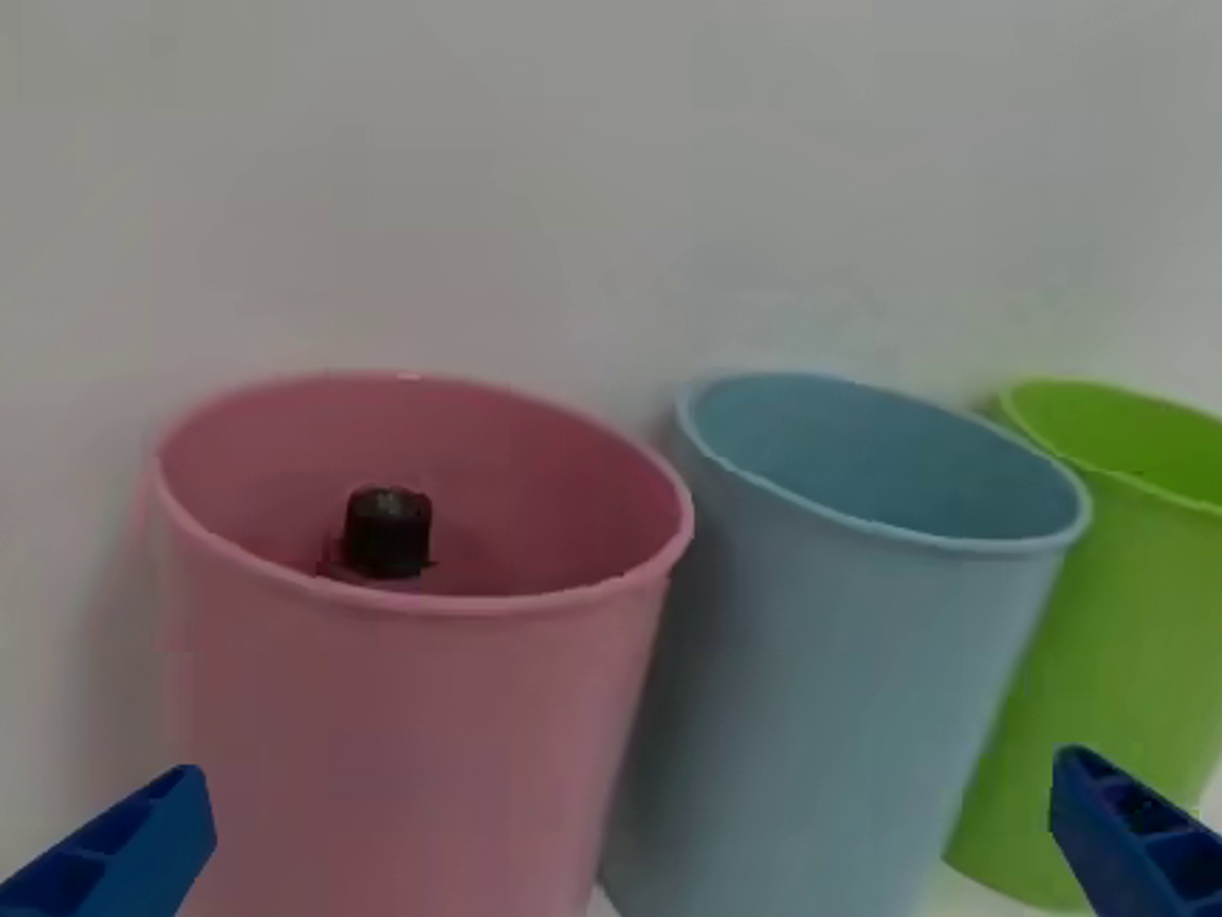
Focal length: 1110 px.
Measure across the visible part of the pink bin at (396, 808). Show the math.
Actual size ≈ 14.2 cm
Edge pixels: (165, 706), (601, 826)
Apparent size = √((601 − 165)² + (826 − 706)²) = 452 px
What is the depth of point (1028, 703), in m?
0.510
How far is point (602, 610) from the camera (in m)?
0.300
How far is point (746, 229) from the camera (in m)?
0.460
